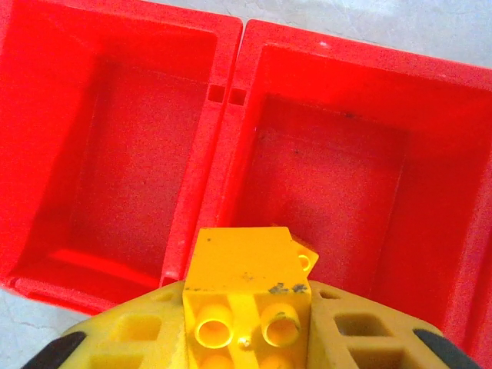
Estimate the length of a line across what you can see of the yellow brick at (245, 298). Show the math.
True span ≈ 2.8 cm
Opposite edges: (183, 298), (310, 298)
Span in the image = 310 − 183 = 127 px
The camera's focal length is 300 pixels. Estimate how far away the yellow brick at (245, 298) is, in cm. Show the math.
Depth = focal length × true span / span in the image = 300 × 2.8 / 127 = 6.6 cm
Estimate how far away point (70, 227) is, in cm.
21.9
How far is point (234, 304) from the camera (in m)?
0.07
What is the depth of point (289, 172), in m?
0.20
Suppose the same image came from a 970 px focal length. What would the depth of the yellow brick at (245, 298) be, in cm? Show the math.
Depth = focal length × true span / span in the image = 970 × 2.8 / 127 = 21.4 cm
